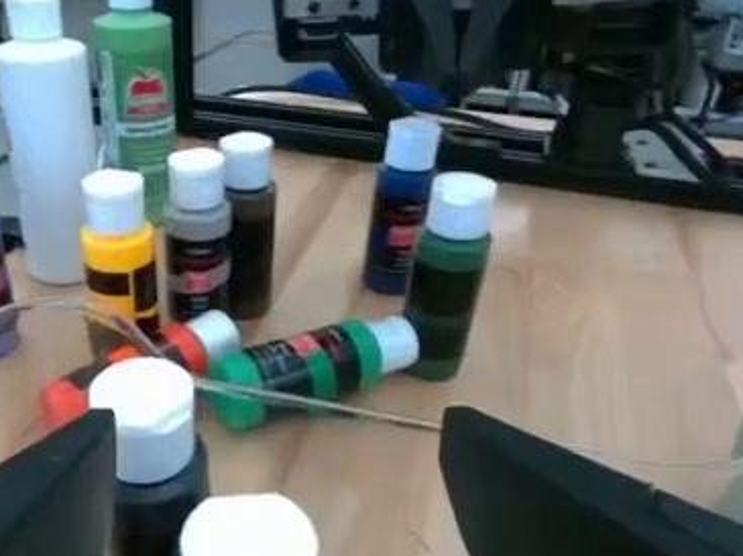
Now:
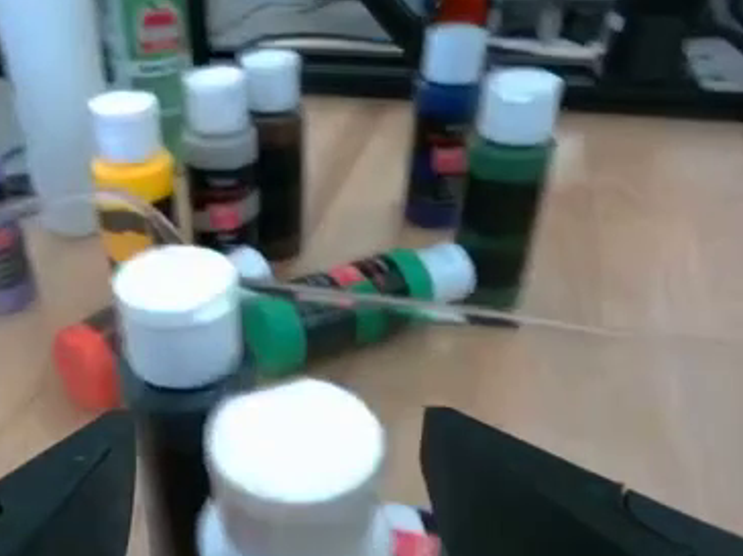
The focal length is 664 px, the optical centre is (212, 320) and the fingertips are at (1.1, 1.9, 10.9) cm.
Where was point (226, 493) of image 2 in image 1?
out of view
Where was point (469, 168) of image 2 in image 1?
[418, 251]
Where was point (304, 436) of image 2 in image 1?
[256, 543]
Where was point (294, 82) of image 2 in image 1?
[268, 163]
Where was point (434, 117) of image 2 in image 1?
[391, 199]
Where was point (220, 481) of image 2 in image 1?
out of view
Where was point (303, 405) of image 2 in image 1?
[255, 515]
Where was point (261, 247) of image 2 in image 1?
[231, 310]
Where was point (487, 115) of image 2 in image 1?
[433, 213]
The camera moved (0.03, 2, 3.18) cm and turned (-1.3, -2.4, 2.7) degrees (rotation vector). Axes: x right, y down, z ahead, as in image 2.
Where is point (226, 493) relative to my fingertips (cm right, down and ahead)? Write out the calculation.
Match in image 1: out of view, so can't triangulate
Estimated depth: about 10.8 cm
Right of the camera = (x - centre x) * depth / focal length = (226 - 212) * 10.8 / 664 = 0.2 cm
Down from the camera = (y - centre y) * depth / focal length = (493 - 320) * 10.8 / 664 = 2.8 cm
Offset = (right, down, depth) - fingertips = (0.2, 2.8, 10.8) - (1.1, 1.9, 10.9) = (-0.9, 0.9, -0.1) cm
Would the fingertips close on that exact spot? yes
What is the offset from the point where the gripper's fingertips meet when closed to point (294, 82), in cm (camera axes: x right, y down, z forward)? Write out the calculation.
Match in image 1: (268, 163)
Lens distortion: small
With the camera's turn undone = (268, 163) rotated by (1.3, 2.4, -2.7) degrees = (289, 143)
Shift in y = 143 - 82 = 61 px
Pixels from centre = 143 - 320 = -177 px
Depth = (focal length * move down - pixels from centre * move ahead) / shift = (664 * 2 - (-177) * 3.18) / 61 = (1328 - (-562.86)) / 61 = 1890.86 / 61 = 31.0 cm
Right of the camera = (x - centre x) * depth / focal length = (294 - 212) * 31.0 / 664 = 3.8 cm
Down from the camera = (y - centre y) * depth / focal length = (82 - 320) * 31.0 / 664 = -11.1 cm
Offset = (right, down, depth) - fingertips = (3.8, -11.1, 31.0) - (1.1, 1.9, 10.9) = (2.7, -13.0, 20.1) cm
Would the fingertips close on that exact spot? no
